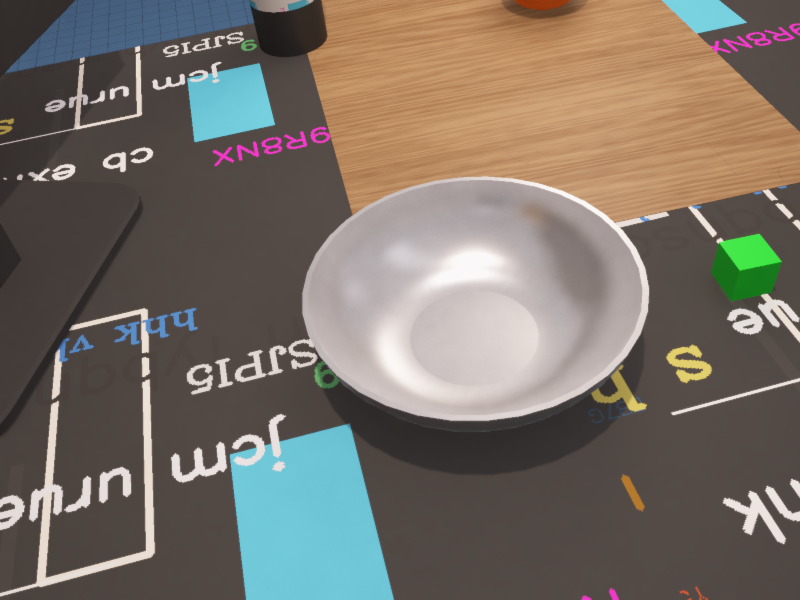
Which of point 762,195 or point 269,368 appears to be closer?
point 269,368

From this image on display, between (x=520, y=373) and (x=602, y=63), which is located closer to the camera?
(x=520, y=373)

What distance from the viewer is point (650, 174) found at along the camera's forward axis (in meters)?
0.523

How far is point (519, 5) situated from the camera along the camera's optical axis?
70.6cm

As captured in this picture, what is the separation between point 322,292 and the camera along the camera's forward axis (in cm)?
42.6

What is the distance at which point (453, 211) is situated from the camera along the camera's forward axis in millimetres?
471

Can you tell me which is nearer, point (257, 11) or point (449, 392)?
point (449, 392)

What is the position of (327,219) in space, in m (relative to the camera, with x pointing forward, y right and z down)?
(0.523, -0.047, -0.053)

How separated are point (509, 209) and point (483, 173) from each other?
0.083 meters

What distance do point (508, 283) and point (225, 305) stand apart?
167 mm

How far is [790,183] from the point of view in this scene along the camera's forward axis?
1.653 feet

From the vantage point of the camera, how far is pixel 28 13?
21.27 inches

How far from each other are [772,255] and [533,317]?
0.131m

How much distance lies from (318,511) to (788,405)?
232mm

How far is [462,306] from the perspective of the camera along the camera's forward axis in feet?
1.477

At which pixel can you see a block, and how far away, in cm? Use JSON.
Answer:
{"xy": [745, 267], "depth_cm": 42.4}

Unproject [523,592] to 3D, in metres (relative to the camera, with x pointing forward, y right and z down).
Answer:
(0.337, 0.052, 0.123)

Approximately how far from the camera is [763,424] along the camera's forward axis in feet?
1.257
